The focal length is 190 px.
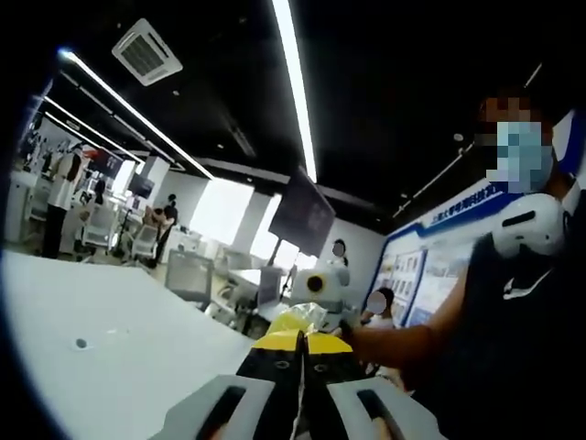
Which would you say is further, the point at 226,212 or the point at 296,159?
the point at 226,212

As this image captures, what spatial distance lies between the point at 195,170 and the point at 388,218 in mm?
5734

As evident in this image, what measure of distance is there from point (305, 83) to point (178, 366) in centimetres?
195.8

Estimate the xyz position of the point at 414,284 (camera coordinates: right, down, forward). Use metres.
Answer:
(1.486, 0.602, 2.250)

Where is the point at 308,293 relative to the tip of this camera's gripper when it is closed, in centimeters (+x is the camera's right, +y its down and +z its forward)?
(0.9, 2.0, 12.2)

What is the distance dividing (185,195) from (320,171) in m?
4.525

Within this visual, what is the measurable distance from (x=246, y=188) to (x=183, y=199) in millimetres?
2272

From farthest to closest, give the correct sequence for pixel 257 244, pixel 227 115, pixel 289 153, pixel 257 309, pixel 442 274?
pixel 257 244 → pixel 289 153 → pixel 227 115 → pixel 442 274 → pixel 257 309

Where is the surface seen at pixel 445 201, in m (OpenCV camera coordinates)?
(1.934, -0.523, 2.087)

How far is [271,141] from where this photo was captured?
10.652 ft

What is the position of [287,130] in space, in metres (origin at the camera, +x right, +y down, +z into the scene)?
(-0.269, -1.786, 2.818)

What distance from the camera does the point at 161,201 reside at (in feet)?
17.692

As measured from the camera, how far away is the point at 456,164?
1702mm

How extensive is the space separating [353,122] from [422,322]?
2536 millimetres

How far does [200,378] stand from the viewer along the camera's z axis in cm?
40.3

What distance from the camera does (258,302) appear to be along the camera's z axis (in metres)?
0.938

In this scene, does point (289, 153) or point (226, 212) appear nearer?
point (289, 153)

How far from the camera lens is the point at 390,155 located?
248.4cm

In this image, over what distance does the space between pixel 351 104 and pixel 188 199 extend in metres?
5.553

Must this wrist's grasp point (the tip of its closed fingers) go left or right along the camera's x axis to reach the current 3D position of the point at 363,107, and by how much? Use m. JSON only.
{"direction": "right", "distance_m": 0.706}

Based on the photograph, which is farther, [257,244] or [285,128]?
[257,244]

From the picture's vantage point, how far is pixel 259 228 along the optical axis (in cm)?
506.9

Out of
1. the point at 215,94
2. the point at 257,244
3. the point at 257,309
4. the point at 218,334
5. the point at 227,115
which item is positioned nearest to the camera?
the point at 218,334

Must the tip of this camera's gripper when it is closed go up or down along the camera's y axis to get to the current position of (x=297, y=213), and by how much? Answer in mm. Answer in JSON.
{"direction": "up", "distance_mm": 182}

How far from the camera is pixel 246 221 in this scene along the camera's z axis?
515.2cm

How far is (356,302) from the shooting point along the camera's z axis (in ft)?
14.033

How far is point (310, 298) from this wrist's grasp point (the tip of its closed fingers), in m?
0.124
